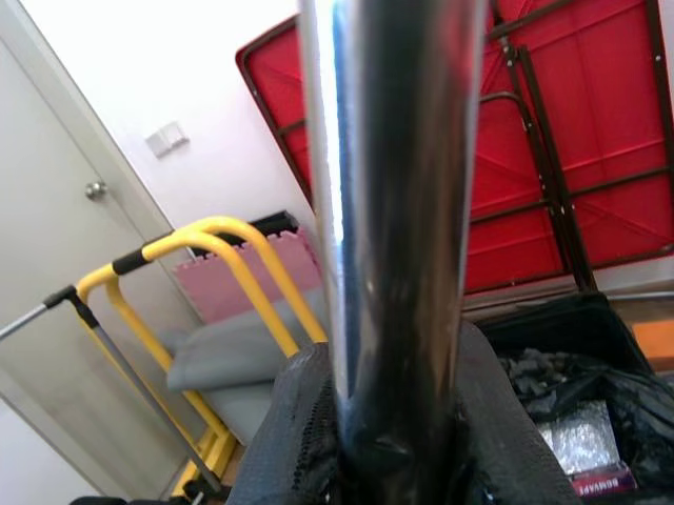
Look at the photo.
[INFO] the point at 58,442 vs the point at 441,418 depth delta: 103.0cm
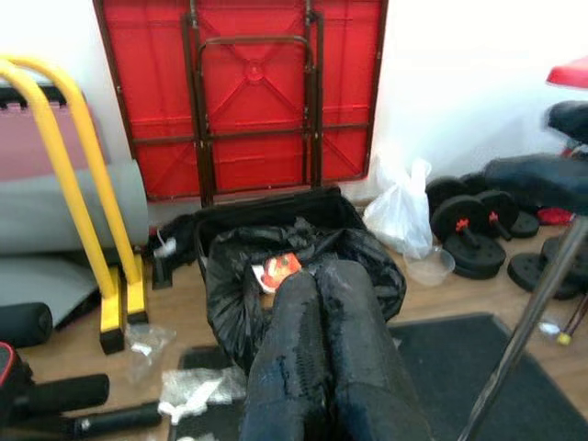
[INFO] the point at 368,84 vs the point at 104,415 depth delta: 49.1cm
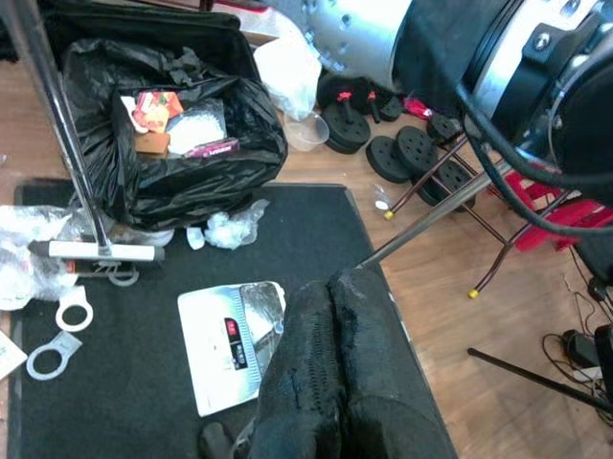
[INFO] the point at 207,93 vs the point at 394,430 depth delta: 90.5cm
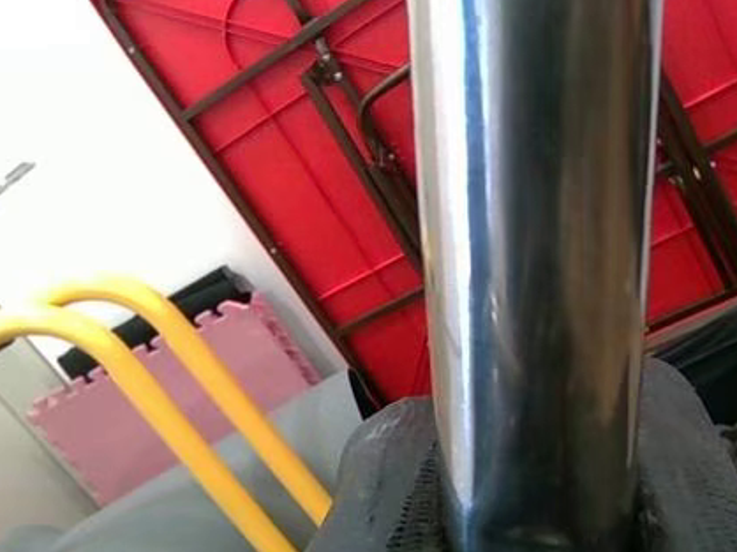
[INFO] the point at 233,394 vs the point at 647,485 depth delta: 92.3cm
